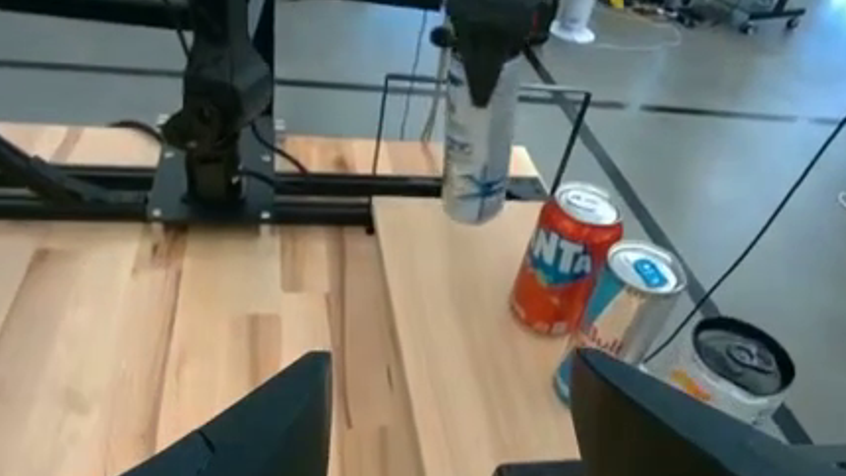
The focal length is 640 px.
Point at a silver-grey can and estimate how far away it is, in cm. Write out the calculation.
Location: (479, 128)
Edges: (445, 137), (512, 141)
Span in pixels = sqrt((512 - 445)**2 + (141 - 137)**2) = 67 px
Physical span ~ 5.4 cm
Depth = focal length * physical span / span in pixels = 640 * 5.4 / 67 = 51.6 cm
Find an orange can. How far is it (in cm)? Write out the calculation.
Location: (575, 237)
Edges: (528, 325), (599, 189)
Span in pixels = sqrt((599 - 528)**2 + (325 - 189)**2) = 153 px
Physical span ~ 12.6 cm
Depth = focal length * physical span / span in pixels = 640 * 12.6 / 153 = 52.7 cm
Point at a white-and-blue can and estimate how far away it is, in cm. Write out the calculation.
Location: (642, 280)
Edges: (584, 311), (652, 345)
Span in pixels = sqrt((652 - 584)**2 + (345 - 311)**2) = 76 px
Physical span ~ 5.1 cm
Depth = focal length * physical span / span in pixels = 640 * 5.1 / 76 = 42.9 cm
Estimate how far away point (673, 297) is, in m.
0.411
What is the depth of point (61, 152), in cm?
72.2
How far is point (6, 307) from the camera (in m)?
0.545
